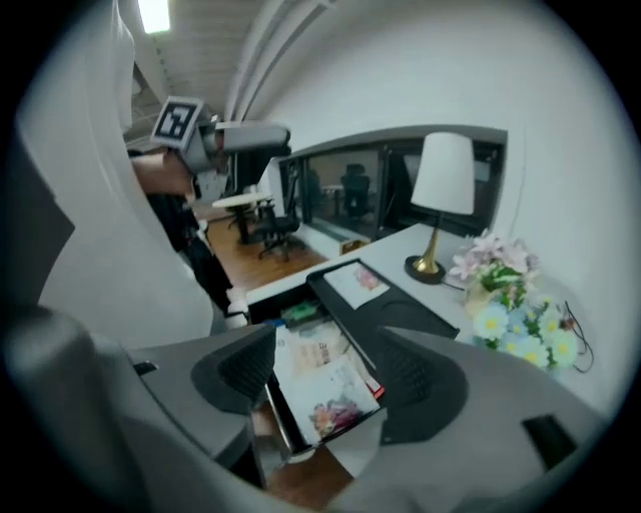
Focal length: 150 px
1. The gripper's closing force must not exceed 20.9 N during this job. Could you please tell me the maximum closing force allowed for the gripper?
20.9 N
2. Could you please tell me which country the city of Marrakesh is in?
Marrakesh is in Morocco.
3. Which one is more in the foreground, the point at (365, 170) or the point at (399, 290)?
point at (399, 290)
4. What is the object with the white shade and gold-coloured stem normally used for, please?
It is a lamp, normally used to give light.
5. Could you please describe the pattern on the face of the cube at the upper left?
It has a blocky black-and-white square pattern, like a printed tracking marker.
6. does the point at (283, 163) sit closer to the lens than the open black box located at (402, 319) does
No.
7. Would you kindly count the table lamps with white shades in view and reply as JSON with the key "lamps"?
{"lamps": 1}
